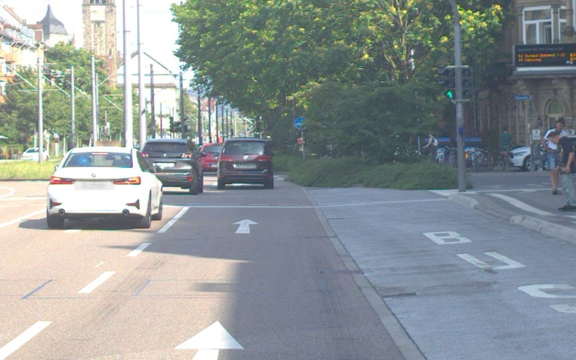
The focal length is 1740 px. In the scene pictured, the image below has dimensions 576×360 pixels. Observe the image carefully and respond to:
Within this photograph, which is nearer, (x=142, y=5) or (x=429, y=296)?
(x=429, y=296)

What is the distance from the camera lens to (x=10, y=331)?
1423cm

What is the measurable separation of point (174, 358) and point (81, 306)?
13.6 feet

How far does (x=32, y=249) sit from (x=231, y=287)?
6840 millimetres

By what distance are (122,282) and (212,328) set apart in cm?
485

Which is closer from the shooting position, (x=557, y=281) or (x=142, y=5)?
(x=557, y=281)

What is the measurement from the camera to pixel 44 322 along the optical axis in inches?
583

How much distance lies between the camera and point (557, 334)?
13.3m

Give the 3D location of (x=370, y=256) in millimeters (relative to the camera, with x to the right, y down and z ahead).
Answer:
(1106, 1025, 23375)

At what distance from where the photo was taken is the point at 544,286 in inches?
670

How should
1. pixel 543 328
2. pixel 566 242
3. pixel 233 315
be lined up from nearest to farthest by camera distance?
1. pixel 543 328
2. pixel 233 315
3. pixel 566 242

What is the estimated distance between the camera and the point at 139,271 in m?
20.7

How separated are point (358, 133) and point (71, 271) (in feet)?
115

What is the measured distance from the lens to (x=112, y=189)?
29587 mm

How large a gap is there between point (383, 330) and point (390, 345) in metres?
0.97

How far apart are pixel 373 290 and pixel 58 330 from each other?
4.67 metres

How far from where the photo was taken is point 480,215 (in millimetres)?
32158

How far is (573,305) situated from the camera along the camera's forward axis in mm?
15298

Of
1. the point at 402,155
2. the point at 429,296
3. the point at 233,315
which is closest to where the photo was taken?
the point at 233,315

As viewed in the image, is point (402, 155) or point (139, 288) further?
point (402, 155)

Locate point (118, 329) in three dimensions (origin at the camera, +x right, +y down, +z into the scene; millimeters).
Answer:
(-1410, 1235, 14461)

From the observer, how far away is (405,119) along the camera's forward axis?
2166 inches

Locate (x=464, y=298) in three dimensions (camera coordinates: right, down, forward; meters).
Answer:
(1.69, 1.13, 16.58)
